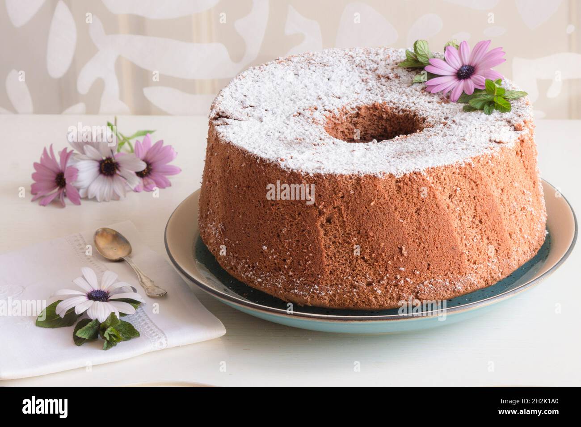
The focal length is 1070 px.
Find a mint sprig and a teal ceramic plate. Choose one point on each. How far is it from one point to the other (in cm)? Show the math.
Mint sprig: pixel (89, 326), depth ≈ 69.1 cm
Teal ceramic plate: pixel (362, 320), depth ≈ 64.8 cm
Gap in the image plane ≈ 17.4 cm
Depth gap = 69.1 − 64.8 = 4.3 cm
Total distance = √(gap in the image plane² + depth gap²) = √(17.4² + 4.3²) = 17.9 cm
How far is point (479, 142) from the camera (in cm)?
69.6
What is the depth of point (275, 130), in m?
0.73
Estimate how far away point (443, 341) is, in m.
0.70
